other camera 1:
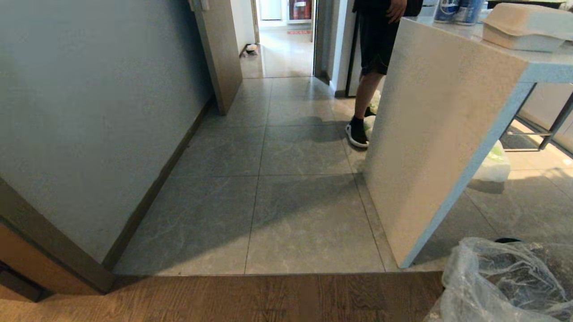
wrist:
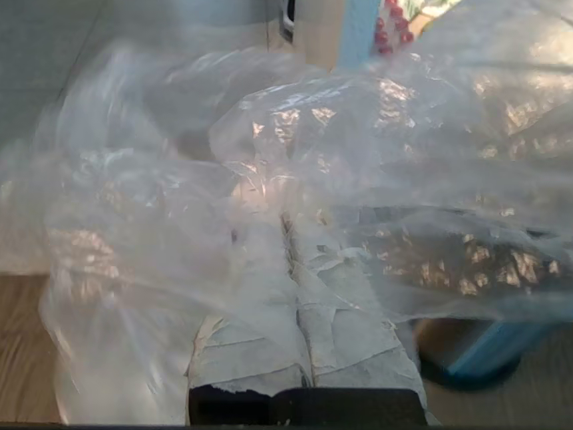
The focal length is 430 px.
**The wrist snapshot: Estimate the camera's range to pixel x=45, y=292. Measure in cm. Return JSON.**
{"value_cm": 80}

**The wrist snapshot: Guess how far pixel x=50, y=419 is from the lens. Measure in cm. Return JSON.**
{"value_cm": 68}

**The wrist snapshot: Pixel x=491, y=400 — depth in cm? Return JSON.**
{"value_cm": 76}

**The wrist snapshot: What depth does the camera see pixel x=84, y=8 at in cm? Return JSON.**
{"value_cm": 153}

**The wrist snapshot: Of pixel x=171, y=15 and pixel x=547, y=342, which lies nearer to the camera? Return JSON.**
{"value": "pixel x=547, y=342"}

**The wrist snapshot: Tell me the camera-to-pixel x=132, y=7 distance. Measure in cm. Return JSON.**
{"value_cm": 155}

